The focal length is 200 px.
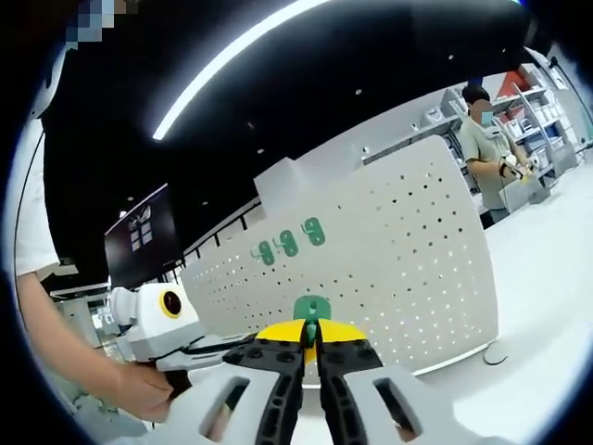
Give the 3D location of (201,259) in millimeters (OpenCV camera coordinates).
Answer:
(-266, 81, 441)

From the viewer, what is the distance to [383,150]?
2.034 metres

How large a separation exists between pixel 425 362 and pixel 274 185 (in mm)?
3069

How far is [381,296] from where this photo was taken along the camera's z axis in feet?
0.883

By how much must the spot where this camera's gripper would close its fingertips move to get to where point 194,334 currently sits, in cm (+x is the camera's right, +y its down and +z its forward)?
(-12.0, 4.7, 1.7)

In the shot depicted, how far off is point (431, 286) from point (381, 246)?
10.2 cm

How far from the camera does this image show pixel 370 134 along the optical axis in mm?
2557

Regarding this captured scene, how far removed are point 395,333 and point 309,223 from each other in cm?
23.0

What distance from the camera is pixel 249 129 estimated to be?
233.3cm

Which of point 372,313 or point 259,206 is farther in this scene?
point 259,206

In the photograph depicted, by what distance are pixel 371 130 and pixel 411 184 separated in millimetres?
2802

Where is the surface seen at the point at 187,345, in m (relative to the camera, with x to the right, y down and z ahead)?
(-0.108, 0.107, 0.129)

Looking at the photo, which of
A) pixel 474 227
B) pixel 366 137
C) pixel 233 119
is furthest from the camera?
pixel 366 137

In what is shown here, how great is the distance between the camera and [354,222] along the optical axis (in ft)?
0.928

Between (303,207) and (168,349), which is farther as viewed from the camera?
(303,207)

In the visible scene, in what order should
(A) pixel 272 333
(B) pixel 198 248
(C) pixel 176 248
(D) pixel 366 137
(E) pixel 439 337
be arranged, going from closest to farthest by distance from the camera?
(A) pixel 272 333 → (E) pixel 439 337 → (C) pixel 176 248 → (D) pixel 366 137 → (B) pixel 198 248

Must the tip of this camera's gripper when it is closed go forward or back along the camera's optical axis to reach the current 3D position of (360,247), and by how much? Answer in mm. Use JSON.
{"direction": "forward", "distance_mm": 153}

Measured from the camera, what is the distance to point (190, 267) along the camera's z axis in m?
0.469

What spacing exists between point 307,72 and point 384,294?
2382mm

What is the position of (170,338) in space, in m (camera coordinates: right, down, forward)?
(-0.113, 0.092, 0.113)

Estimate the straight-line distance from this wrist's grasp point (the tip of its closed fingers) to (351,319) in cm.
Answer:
19.7

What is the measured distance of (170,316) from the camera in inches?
4.98

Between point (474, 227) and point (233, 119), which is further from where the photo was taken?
point (233, 119)

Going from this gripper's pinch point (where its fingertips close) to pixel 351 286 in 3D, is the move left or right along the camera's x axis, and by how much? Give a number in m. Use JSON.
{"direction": "right", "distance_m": 0.058}

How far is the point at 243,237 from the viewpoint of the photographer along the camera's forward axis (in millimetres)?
372

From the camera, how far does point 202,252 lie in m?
4.776

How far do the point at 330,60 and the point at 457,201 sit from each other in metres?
2.310
